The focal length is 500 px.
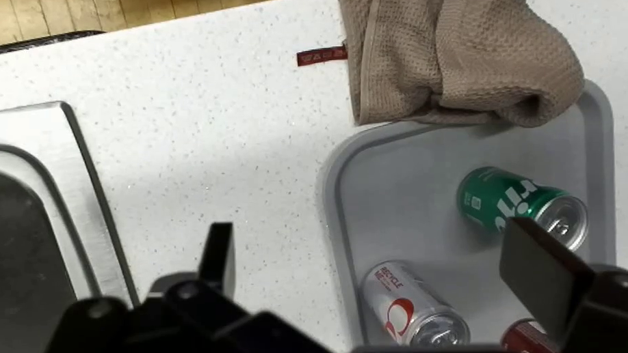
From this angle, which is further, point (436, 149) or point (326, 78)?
point (436, 149)

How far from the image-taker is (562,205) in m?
0.41

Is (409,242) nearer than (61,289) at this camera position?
Yes

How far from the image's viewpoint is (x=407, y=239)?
19.78 inches

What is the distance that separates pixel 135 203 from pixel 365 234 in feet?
0.71

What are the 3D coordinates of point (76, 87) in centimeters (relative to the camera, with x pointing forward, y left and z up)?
(38.7, 19.0, 7.1)

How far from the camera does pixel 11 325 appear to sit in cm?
53.9

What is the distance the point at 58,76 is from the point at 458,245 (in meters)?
0.41

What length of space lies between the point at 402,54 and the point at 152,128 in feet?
0.71

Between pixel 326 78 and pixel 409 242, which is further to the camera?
pixel 409 242

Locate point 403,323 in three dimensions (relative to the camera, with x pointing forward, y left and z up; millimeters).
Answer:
(415, -73, -121)

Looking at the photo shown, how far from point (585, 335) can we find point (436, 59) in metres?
0.34

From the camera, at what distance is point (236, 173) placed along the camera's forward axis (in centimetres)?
43.9

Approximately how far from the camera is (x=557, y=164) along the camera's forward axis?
1.747ft

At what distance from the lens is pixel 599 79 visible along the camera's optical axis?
20.67 inches

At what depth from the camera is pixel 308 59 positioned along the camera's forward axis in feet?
1.43

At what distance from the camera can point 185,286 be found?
0.365 ft

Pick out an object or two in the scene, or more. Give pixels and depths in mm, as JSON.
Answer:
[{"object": "red tag", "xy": [321, 56], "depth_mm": 438}]
